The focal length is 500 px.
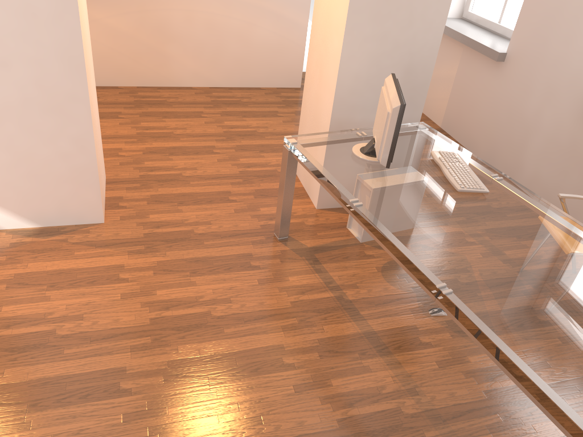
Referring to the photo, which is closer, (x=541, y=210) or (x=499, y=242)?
(x=499, y=242)

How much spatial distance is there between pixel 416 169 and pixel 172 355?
1690 mm

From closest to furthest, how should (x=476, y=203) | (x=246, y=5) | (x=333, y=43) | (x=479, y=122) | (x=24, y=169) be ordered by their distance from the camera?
(x=476, y=203)
(x=24, y=169)
(x=333, y=43)
(x=479, y=122)
(x=246, y=5)

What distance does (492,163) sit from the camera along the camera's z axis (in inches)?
188

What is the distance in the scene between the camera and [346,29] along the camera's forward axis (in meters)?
3.14

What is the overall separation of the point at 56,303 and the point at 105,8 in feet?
11.5

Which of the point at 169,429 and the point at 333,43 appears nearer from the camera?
the point at 169,429

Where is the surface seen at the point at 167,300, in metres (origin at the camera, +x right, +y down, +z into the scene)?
(-0.71, 0.47, 2.88)

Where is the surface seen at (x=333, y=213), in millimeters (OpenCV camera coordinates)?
(319, -41, 3844)

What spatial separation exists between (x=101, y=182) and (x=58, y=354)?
133cm

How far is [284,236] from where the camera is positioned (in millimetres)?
3482

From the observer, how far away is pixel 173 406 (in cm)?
232

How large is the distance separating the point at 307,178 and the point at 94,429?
95.5 inches

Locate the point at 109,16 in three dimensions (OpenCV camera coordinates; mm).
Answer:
(-1849, -2052, 5132)

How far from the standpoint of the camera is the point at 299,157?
9.78 feet

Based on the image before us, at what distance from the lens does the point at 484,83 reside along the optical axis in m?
4.81

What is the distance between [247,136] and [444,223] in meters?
2.75

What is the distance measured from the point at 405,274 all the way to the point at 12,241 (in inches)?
98.9

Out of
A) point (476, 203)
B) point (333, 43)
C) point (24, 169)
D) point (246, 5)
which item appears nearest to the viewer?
point (476, 203)

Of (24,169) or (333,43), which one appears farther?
(333,43)

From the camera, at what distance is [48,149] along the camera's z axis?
3.05 m

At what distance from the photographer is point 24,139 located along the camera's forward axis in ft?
9.76

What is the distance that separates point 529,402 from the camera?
256cm
